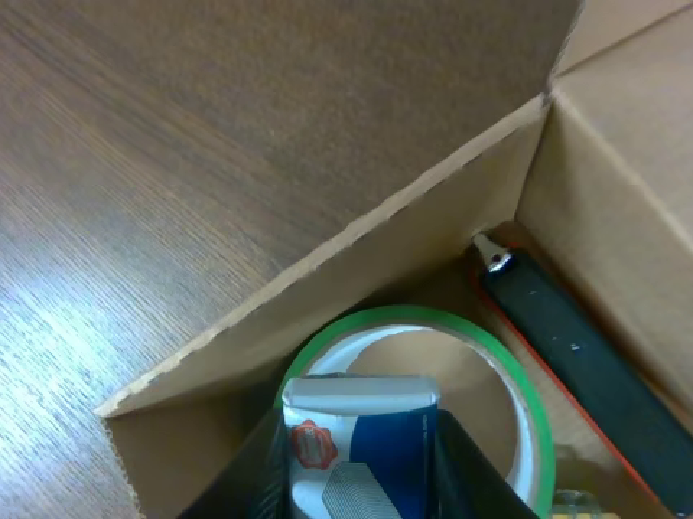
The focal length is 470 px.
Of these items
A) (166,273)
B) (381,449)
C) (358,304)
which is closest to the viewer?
(381,449)

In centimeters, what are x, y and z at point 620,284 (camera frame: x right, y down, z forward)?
(8.1, 0.7, 13.5)

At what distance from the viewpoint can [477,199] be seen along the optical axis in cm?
13.5

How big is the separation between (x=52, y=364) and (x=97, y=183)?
0.321 feet

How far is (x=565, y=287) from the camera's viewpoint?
0.609ft

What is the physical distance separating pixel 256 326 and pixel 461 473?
0.07m

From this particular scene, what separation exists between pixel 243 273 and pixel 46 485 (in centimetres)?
14.5

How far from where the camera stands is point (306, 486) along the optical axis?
0.08 metres

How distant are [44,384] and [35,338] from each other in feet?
0.08

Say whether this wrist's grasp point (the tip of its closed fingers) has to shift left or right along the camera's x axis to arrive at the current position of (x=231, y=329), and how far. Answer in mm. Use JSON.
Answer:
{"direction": "left", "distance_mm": 31}

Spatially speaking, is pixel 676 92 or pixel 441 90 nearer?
pixel 676 92

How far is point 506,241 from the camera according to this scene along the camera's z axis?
7.05 inches

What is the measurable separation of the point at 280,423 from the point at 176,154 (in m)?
0.20

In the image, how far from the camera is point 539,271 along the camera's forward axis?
6.28 inches

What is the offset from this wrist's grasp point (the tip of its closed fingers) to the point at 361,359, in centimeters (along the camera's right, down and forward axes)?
(0.4, 0.8, 10.6)

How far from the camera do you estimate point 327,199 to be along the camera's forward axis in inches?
8.70

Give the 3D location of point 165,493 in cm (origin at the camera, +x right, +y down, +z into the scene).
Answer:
(-4.5, 5.9, 11.8)

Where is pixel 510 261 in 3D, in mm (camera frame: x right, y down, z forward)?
(58, 1, 163)

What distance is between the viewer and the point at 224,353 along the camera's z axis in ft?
0.42

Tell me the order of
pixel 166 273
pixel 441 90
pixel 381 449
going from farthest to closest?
pixel 166 273 → pixel 441 90 → pixel 381 449

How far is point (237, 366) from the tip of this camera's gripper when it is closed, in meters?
0.06

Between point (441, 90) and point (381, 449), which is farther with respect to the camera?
point (441, 90)

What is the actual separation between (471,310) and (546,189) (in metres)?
0.07

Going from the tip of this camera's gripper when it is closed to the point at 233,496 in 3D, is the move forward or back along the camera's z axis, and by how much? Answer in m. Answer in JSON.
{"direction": "back", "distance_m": 0.034}

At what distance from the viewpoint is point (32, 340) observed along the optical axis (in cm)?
25.2

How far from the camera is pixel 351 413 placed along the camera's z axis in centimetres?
8.3

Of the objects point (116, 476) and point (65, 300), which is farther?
point (65, 300)
